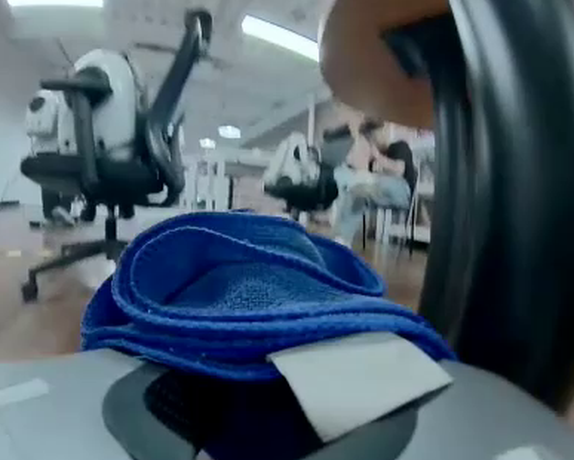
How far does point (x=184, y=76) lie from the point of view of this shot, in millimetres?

Maybe 659 mm.

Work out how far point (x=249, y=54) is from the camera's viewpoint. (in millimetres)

I'd estimate 2956 mm.

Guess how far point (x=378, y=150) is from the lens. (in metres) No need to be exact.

Approximately 1.53 m.

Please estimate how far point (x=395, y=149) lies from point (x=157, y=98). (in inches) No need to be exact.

Somewhere around 59 in.

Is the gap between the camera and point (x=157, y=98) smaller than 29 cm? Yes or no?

no

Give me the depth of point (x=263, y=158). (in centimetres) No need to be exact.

It's roughly 185 cm from the lens.

